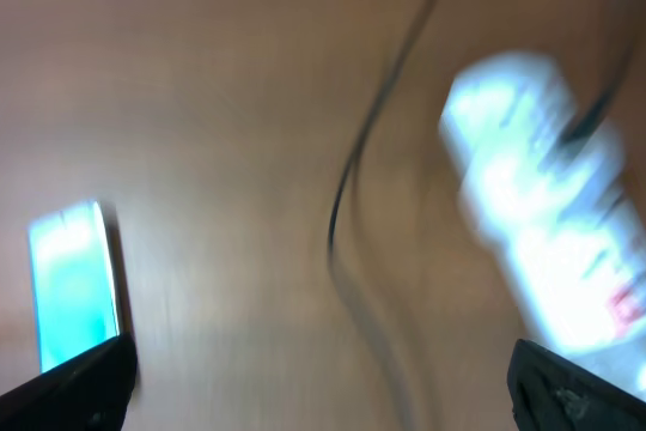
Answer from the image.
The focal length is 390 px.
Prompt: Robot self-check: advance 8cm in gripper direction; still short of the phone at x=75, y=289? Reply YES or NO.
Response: YES.

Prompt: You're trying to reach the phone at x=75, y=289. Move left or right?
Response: Left.

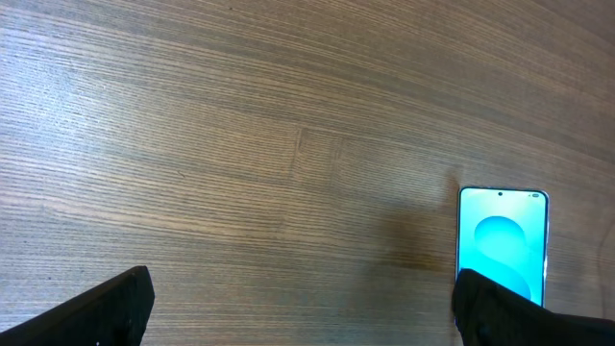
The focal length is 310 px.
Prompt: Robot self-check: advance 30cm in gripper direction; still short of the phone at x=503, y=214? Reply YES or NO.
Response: NO.

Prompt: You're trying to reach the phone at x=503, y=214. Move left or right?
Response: Right.

